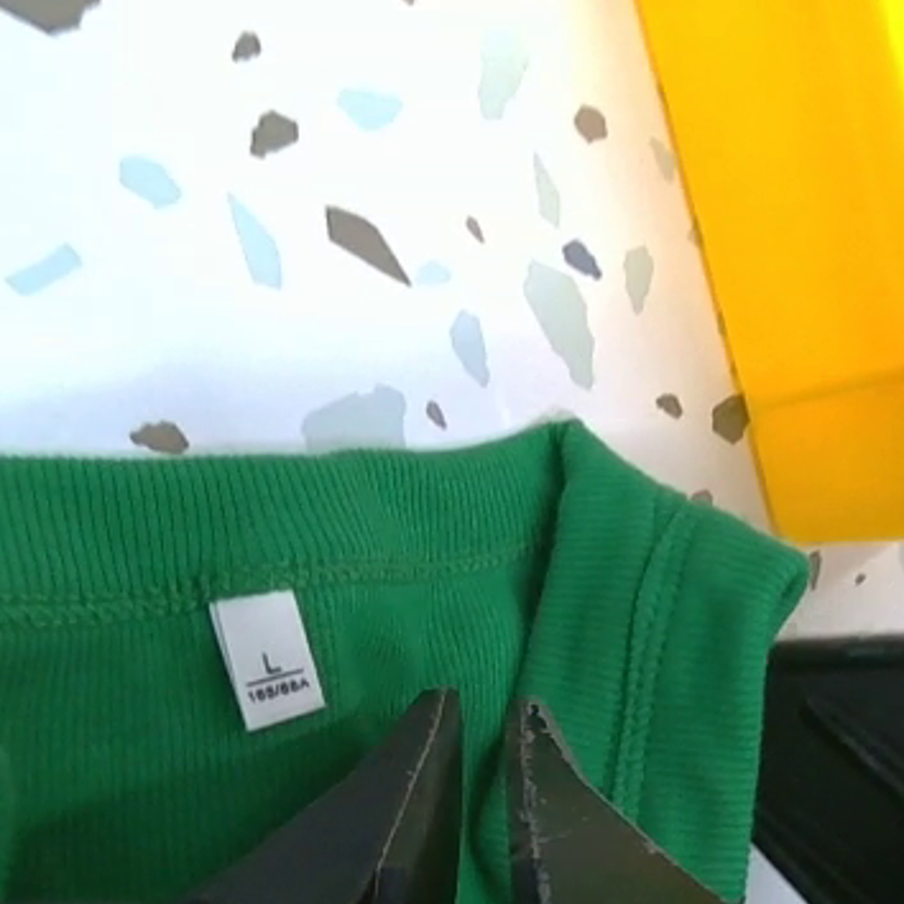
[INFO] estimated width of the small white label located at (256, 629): 1.2 cm
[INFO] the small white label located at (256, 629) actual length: 1.8 cm
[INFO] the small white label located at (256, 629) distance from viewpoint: 13.9 cm
